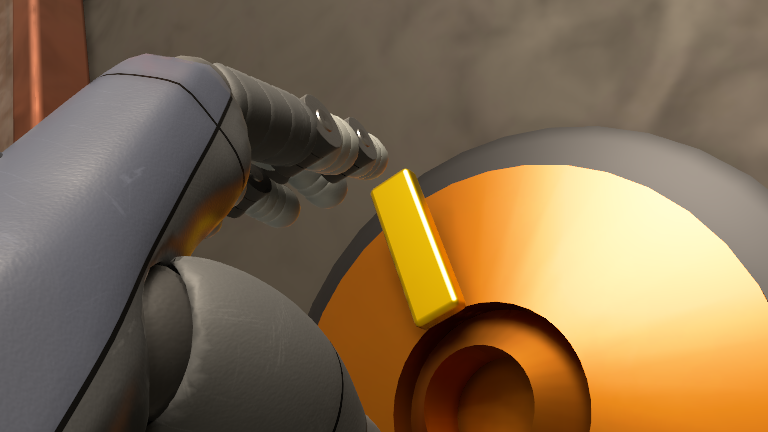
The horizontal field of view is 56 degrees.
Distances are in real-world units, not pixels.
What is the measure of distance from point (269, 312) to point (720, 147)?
11.30 inches

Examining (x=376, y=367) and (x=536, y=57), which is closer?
(x=376, y=367)

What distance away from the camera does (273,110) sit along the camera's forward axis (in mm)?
158

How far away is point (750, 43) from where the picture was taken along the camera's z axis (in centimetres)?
33.8

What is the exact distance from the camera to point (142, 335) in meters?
0.09

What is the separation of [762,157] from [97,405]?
315 mm

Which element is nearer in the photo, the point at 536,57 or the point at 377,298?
the point at 377,298

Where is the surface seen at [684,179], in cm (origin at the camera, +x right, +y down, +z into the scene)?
(13.1, -1.6, 31.6)

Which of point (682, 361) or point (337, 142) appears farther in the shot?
point (682, 361)

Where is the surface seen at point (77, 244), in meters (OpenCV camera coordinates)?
(-0.037, 0.003, 0.087)

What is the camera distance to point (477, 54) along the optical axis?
428 millimetres

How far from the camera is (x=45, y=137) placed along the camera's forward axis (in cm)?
10.6

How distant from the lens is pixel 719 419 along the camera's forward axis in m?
0.26

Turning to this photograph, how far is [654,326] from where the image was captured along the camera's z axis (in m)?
0.28

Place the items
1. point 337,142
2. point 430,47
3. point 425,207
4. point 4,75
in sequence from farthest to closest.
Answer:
point 4,75
point 430,47
point 425,207
point 337,142

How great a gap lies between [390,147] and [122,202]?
35.0 centimetres

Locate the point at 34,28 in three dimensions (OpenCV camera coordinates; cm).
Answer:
(-30.8, -16.6, 63.8)

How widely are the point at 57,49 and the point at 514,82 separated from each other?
17.40 inches

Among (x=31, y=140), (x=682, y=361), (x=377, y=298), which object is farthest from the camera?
(x=377, y=298)

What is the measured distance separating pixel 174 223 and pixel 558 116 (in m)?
0.31

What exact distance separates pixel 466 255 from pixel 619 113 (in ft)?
0.36

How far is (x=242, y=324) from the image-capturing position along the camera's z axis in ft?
0.33

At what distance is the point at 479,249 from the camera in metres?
0.33
